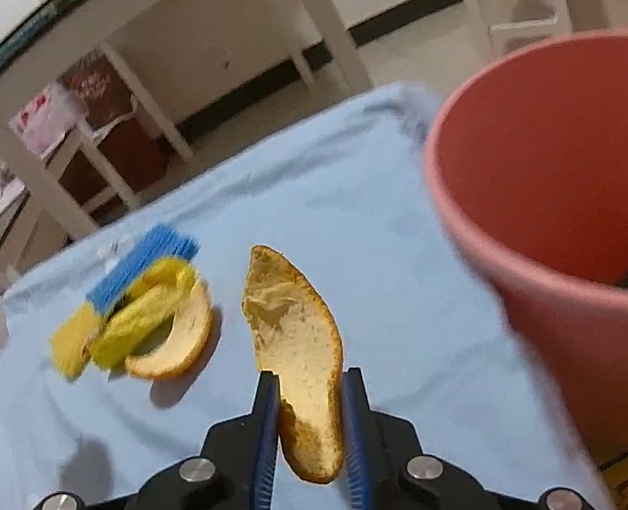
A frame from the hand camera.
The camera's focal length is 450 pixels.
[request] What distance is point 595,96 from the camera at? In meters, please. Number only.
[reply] 0.253
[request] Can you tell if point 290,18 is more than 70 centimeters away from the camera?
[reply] Yes
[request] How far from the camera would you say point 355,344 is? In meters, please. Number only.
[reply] 0.206
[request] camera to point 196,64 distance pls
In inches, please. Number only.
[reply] 69.6
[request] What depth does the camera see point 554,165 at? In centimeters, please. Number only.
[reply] 28.2
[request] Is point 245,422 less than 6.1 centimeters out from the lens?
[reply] No
